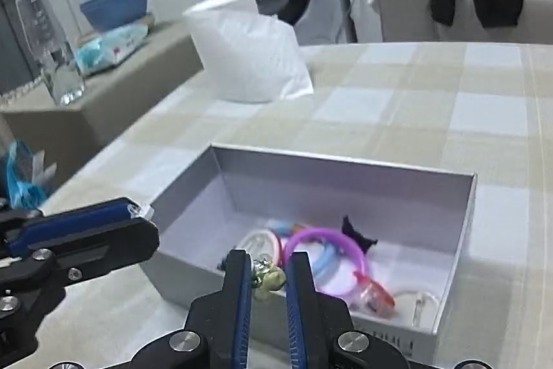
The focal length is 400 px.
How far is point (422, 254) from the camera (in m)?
0.228
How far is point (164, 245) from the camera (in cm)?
25.0
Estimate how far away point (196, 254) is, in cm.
27.5
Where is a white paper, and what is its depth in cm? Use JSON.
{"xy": [252, 60], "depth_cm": 46.3}
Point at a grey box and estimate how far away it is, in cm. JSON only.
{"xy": [231, 190], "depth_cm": 28.5}
